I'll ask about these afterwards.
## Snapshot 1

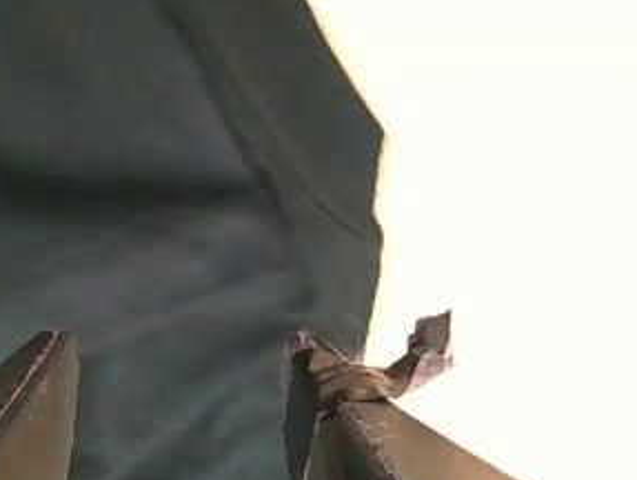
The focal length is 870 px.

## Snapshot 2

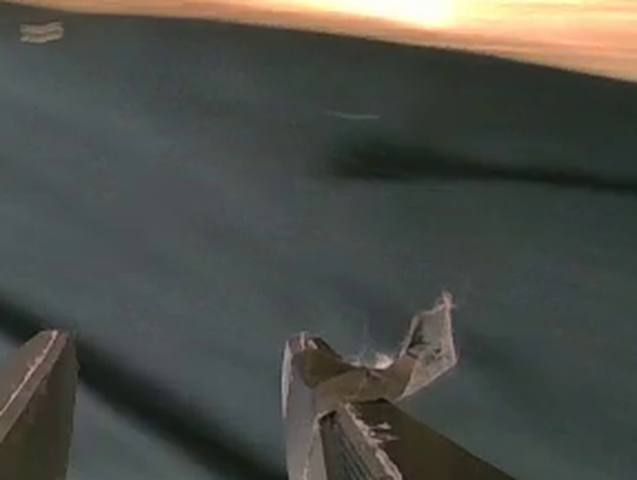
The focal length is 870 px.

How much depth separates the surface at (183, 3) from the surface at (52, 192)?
about 2.3 inches
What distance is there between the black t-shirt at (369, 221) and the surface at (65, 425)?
about 3.2 inches
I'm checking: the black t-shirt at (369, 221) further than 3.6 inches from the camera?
yes
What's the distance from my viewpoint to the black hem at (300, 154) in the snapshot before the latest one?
about 7.8 inches
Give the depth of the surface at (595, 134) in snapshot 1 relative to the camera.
about 8.3 inches
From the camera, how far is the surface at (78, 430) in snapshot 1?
about 9.2 inches
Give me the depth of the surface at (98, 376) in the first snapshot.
about 8.9 inches
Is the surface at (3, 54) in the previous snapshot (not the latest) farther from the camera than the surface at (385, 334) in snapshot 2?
no
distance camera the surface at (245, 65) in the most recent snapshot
about 7.2 inches
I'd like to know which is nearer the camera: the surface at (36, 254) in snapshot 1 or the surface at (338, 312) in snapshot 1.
the surface at (36, 254) in snapshot 1
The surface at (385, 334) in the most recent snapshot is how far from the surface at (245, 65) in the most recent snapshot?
about 2.7 inches
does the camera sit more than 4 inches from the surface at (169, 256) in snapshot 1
yes
